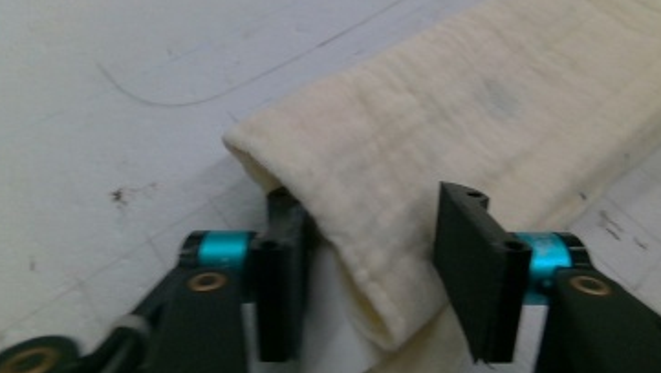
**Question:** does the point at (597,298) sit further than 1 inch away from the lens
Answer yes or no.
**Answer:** Yes.

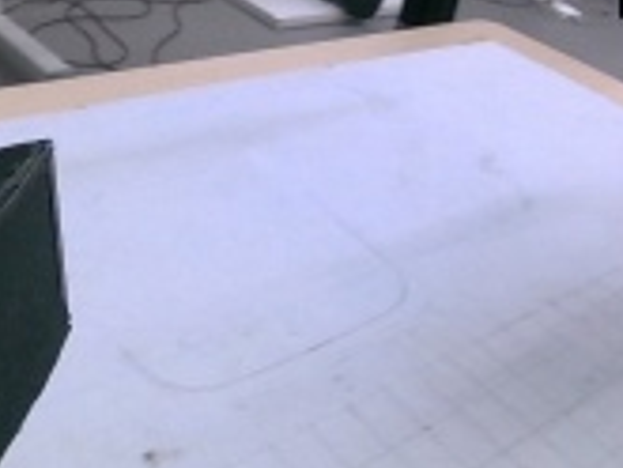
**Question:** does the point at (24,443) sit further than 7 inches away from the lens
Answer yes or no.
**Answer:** Yes.

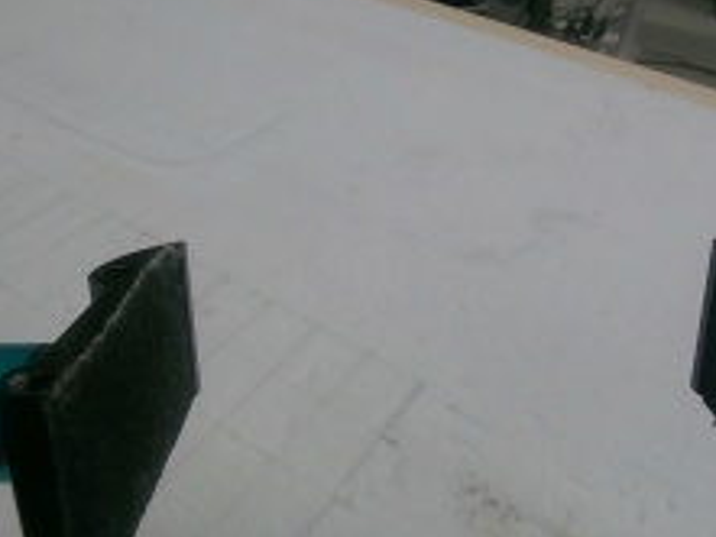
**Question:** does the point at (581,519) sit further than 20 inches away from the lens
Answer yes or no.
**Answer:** No.

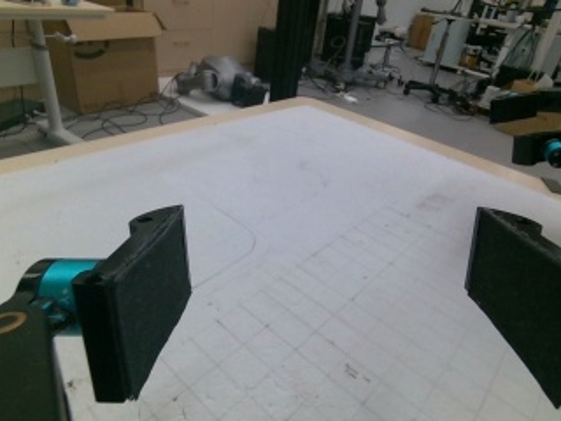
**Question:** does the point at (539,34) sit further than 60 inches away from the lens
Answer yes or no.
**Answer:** Yes.

